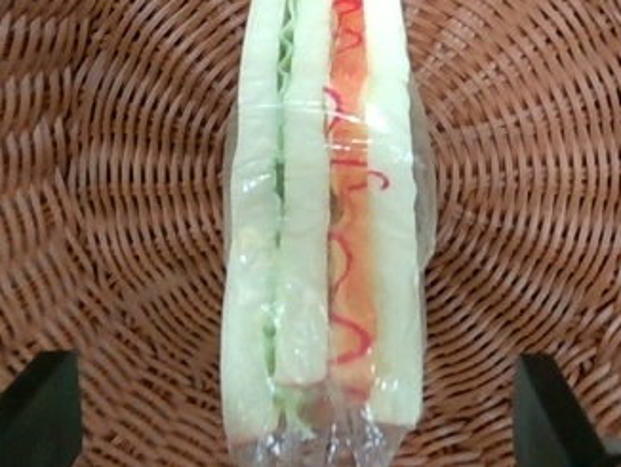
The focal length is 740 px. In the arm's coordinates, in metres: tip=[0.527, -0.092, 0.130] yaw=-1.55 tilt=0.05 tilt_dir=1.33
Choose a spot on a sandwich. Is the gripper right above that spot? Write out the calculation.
Sandwich: at (322, 233)
Going straight down, the gripper lands at: (305, 353)
Gap right in the image ~ 0.002 m
Gap up in the image ~ 0.023 m
Image right, in the arm's axes = (cos(yaw), sin(yaw)) = (cos(-1.55), sin(-1.55)) = (0.021, -1.000)
Image up, in the arm's axes = (-sin(yaw), cos(yaw)) = (1.000, 0.021)
Move = gap right * image right + gap up * image up = 0.002 * (0.021, -1.000) + 0.023 * (1.000, 0.021) = (0.023, -0.002) m
Goal = tip + move = (0.527, -0.092) + (0.023, -0.002) = (0.550, -0.094) m
Length of the move = sqrt(0.023**2 + (-0.002)**2) = 0.023 m
Lined up (within 0.02 m)? 0.023 >= 0.02, so no
